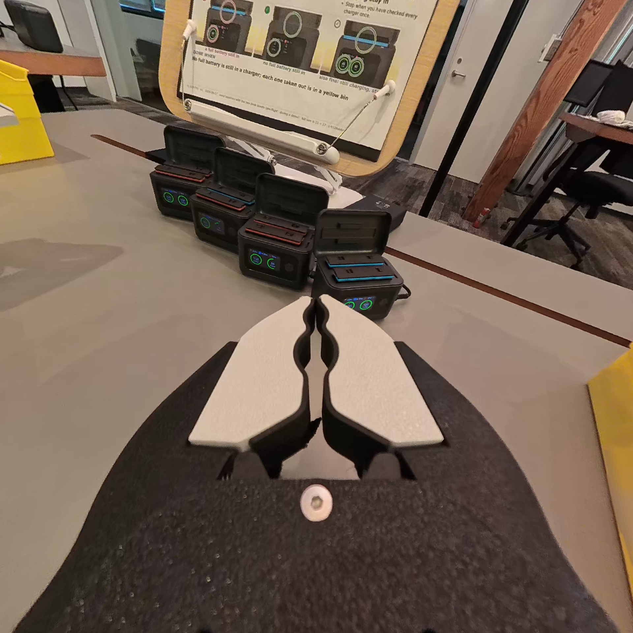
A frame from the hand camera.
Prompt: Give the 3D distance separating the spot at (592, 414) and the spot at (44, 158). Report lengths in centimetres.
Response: 75.2 centimetres.

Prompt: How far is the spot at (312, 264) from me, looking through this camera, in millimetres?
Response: 283 millimetres.

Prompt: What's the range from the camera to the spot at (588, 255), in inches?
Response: 89.8 inches.

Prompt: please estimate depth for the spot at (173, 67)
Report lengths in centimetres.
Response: 34.8 centimetres.

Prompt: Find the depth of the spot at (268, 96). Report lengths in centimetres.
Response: 31.5 centimetres.

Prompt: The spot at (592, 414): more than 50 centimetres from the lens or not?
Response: No.

